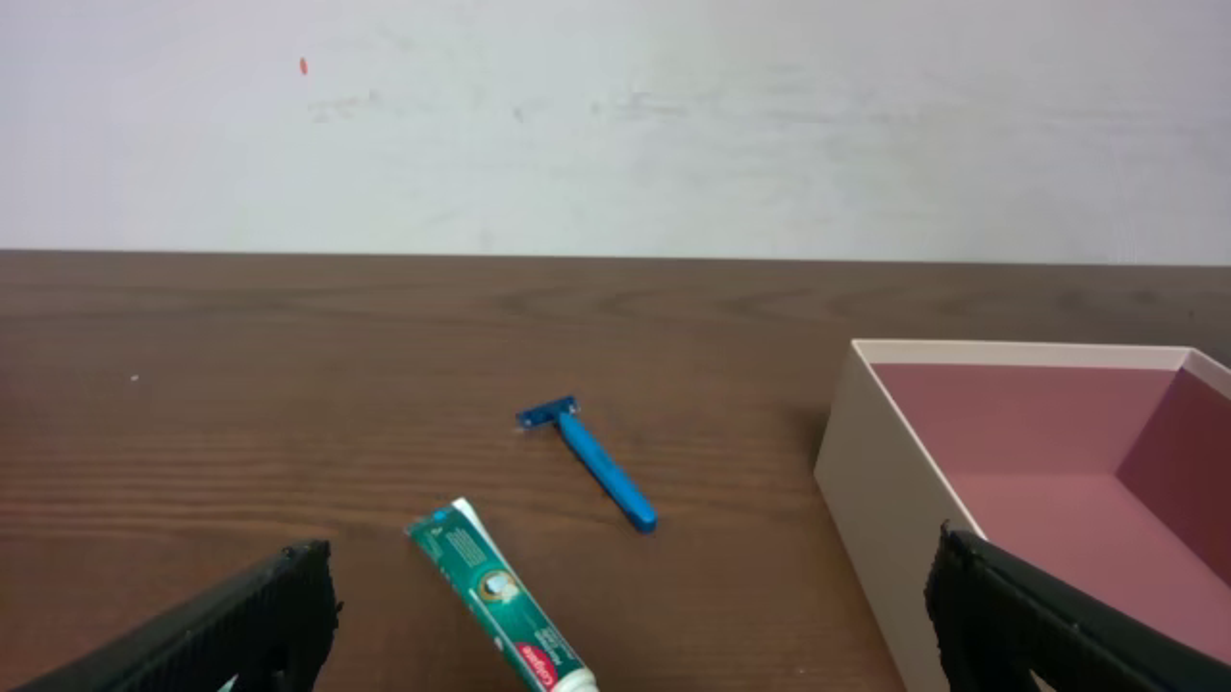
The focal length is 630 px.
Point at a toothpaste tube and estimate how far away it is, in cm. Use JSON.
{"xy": [451, 537], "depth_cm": 29.8}
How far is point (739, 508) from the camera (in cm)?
34.2
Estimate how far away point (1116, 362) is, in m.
0.330
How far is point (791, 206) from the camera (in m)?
0.609
